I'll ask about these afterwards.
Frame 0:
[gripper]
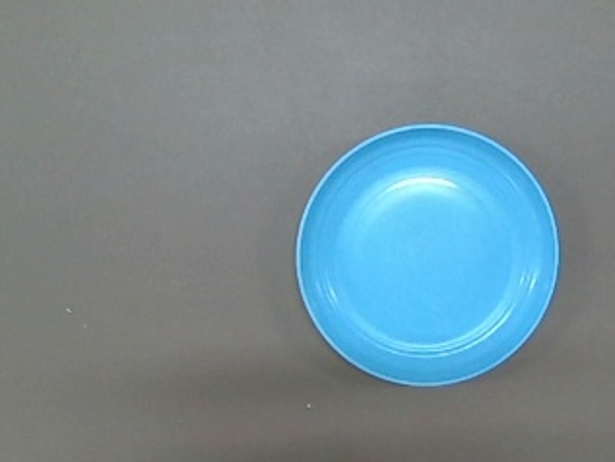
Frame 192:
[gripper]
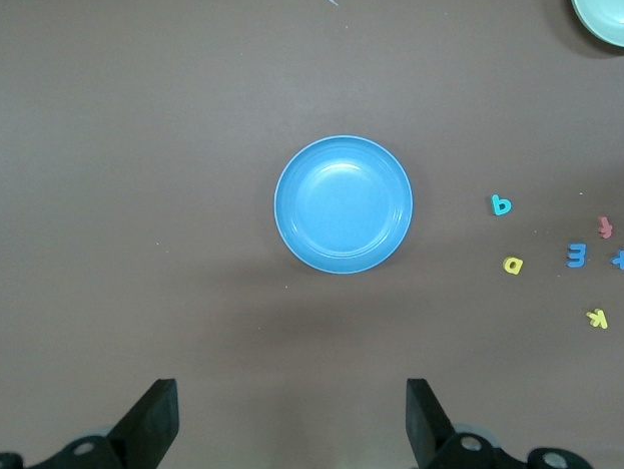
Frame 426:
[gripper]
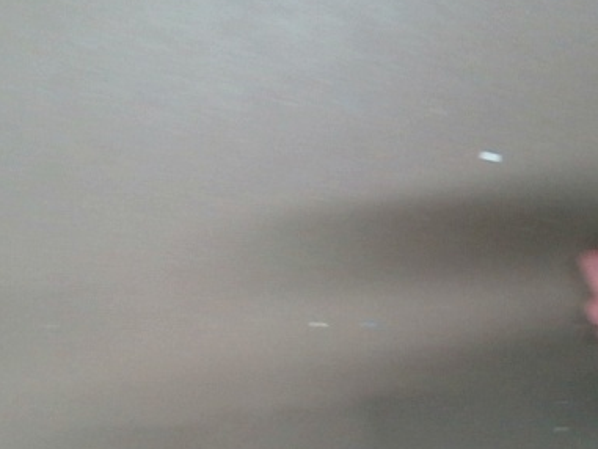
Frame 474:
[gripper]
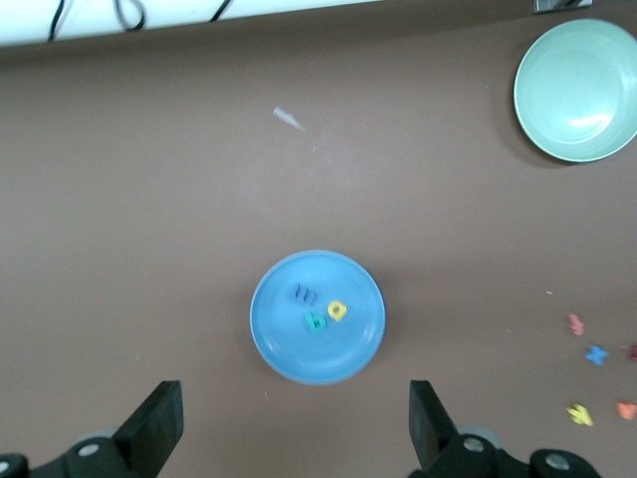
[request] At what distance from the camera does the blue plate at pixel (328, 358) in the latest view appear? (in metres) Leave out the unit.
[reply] 0.584
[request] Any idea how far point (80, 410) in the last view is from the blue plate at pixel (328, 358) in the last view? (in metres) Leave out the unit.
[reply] 0.393
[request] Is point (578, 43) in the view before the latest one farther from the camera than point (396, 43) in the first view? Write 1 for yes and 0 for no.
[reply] 0
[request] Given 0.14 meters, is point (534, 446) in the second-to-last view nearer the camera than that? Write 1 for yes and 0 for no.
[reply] 0
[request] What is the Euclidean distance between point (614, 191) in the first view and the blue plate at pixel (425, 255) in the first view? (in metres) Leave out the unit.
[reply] 0.155
